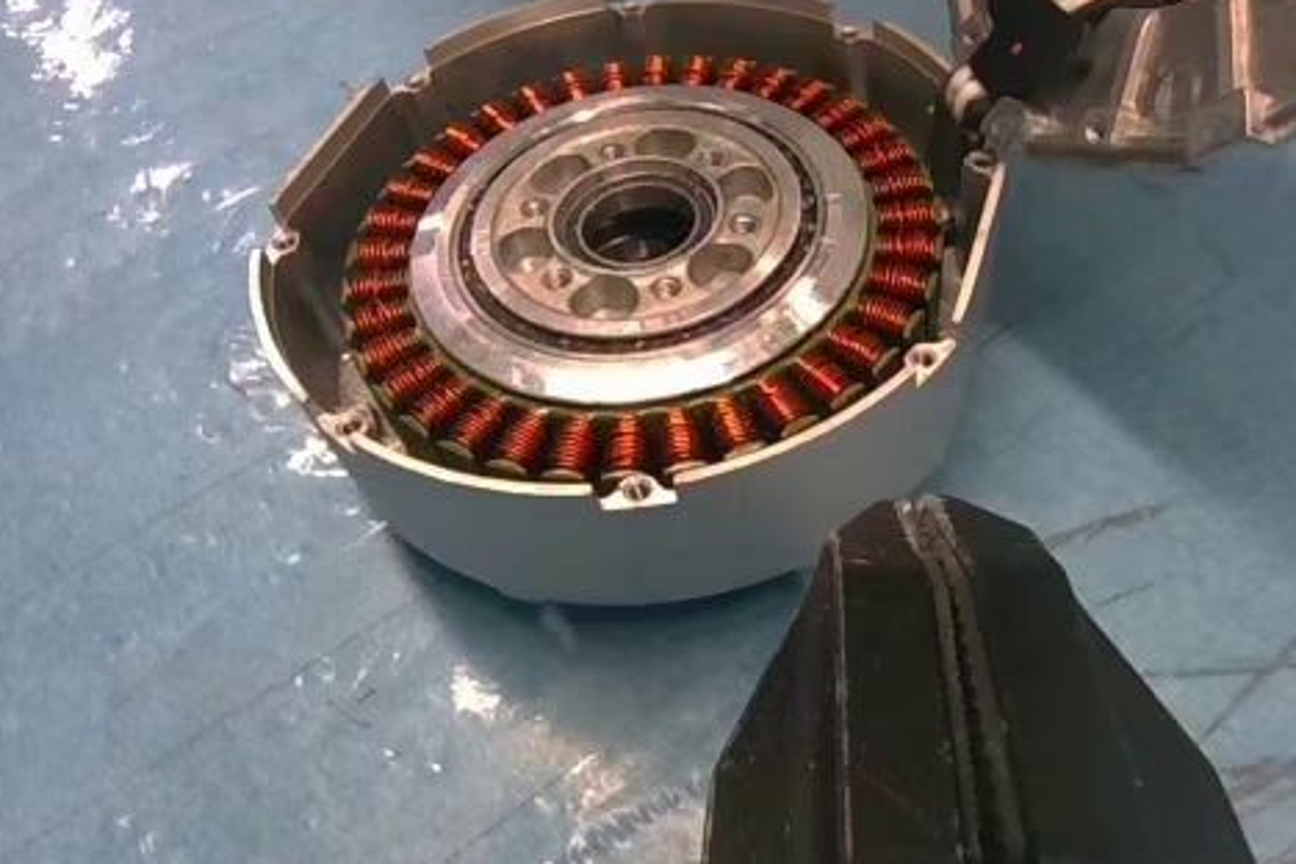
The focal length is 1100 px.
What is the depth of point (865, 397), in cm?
13.1
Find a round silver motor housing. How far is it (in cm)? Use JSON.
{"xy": [735, 522], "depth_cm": 12.2}
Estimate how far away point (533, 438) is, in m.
0.13
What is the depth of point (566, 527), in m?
0.12
